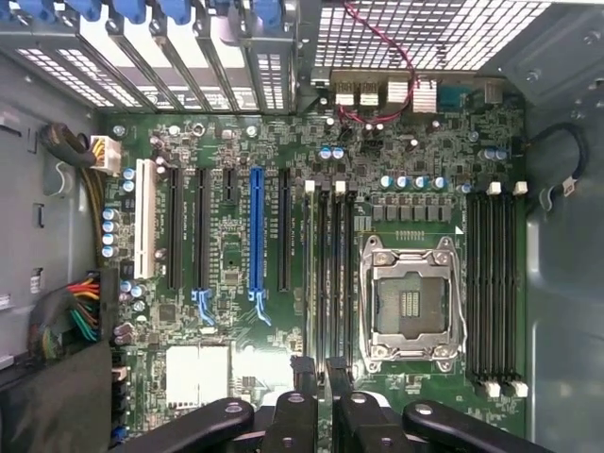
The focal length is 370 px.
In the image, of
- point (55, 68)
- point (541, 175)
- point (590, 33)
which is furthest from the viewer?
point (541, 175)

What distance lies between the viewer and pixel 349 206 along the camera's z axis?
0.279 metres

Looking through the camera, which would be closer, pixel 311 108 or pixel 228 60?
pixel 228 60

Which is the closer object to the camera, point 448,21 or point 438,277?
point 448,21

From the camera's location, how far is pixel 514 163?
28.8cm

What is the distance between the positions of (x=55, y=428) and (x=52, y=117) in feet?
0.592

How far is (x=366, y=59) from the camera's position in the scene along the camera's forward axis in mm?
237

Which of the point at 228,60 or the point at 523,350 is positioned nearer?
the point at 228,60

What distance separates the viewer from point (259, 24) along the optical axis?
172mm

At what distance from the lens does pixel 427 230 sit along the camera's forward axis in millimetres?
284

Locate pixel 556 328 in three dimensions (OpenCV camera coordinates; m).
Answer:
(0.177, 0.068, 0.255)

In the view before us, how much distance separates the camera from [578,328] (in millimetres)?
236

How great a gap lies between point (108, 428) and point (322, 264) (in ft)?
0.607

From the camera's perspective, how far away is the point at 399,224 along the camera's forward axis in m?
0.284

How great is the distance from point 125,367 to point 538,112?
359 millimetres

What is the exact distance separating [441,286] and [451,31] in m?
0.172

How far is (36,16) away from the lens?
6.53 inches

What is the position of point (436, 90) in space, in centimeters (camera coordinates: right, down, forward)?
(9.9, -10.3, 27.1)

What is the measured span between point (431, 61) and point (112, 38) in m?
0.187

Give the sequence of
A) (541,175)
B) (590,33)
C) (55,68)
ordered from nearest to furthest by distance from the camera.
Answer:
(590,33) < (55,68) < (541,175)

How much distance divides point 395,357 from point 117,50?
10.41 inches

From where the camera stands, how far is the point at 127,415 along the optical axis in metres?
0.275

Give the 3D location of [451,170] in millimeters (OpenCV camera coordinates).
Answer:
(116, -47, 286)
